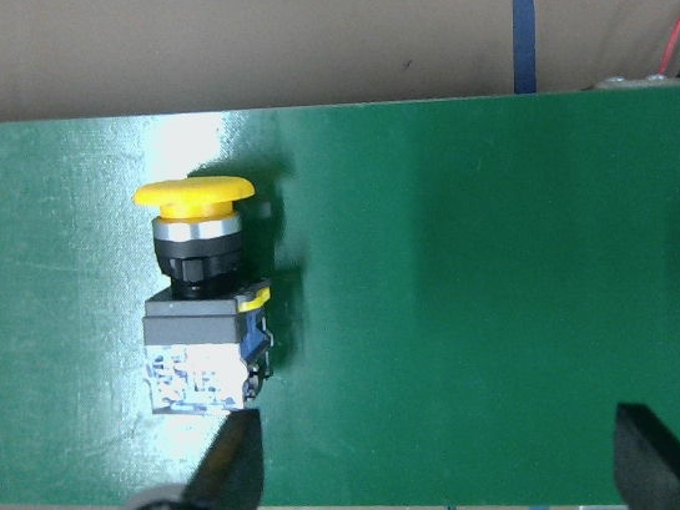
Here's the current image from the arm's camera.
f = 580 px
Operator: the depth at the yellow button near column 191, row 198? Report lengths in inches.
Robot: Approximately 7.6 in.
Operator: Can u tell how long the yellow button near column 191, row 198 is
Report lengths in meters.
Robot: Best guess, 0.038 m.
